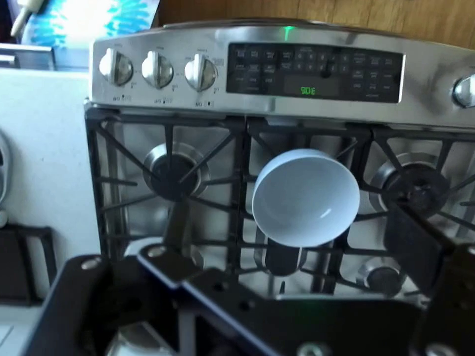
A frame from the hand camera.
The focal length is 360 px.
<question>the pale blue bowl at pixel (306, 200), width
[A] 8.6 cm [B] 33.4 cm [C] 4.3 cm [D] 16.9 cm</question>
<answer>[D]</answer>
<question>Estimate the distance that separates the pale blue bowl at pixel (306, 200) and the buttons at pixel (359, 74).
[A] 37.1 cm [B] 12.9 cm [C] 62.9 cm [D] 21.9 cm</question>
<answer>[D]</answer>
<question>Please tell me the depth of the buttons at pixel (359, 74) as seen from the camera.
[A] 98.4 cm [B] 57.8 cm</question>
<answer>[B]</answer>
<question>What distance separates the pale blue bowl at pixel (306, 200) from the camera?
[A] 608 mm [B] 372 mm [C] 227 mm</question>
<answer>[A]</answer>
